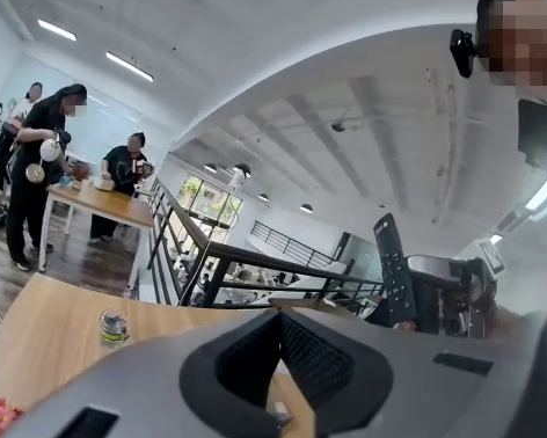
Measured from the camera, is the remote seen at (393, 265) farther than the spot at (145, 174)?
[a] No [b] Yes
[a] No
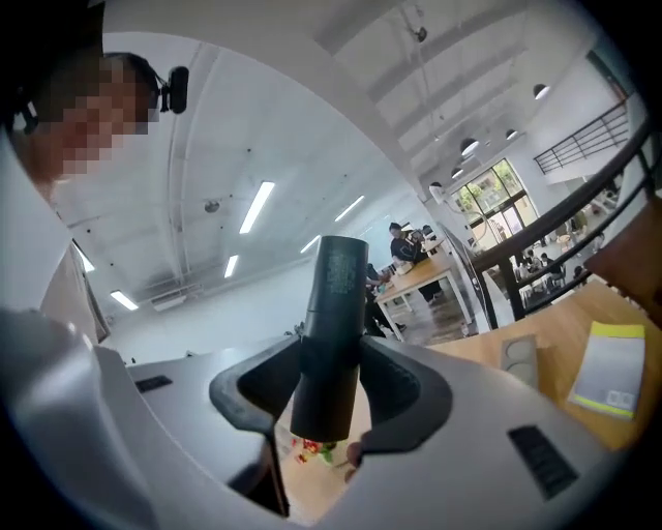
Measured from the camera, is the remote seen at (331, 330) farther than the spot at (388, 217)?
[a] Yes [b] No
[b] No
